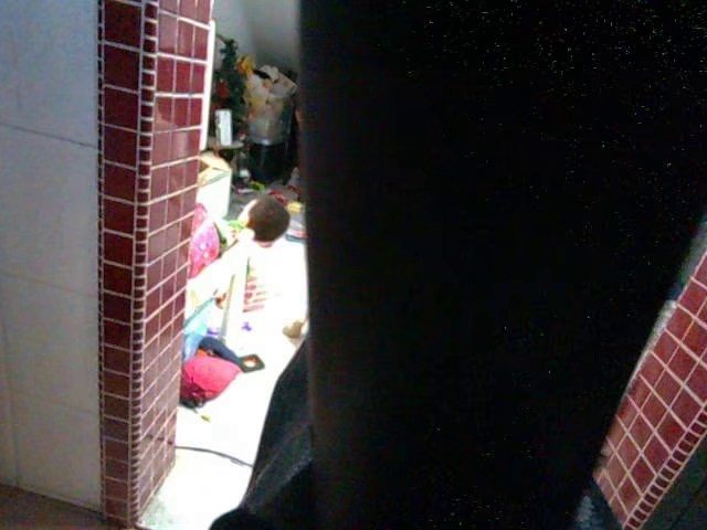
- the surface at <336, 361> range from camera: 7 centimetres
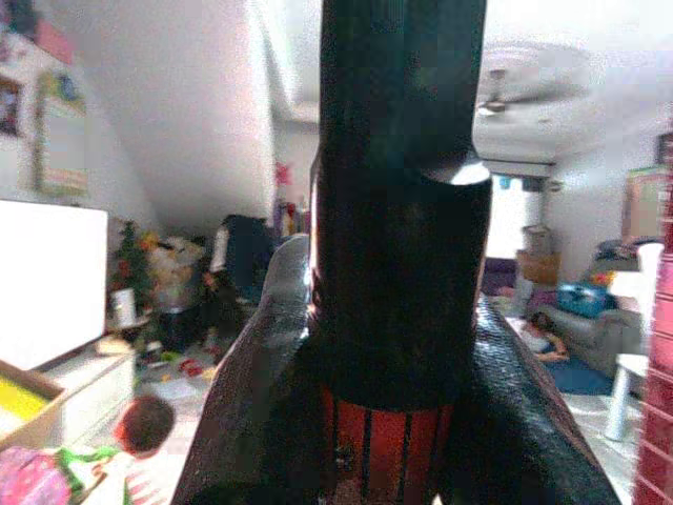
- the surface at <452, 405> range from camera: 6 centimetres
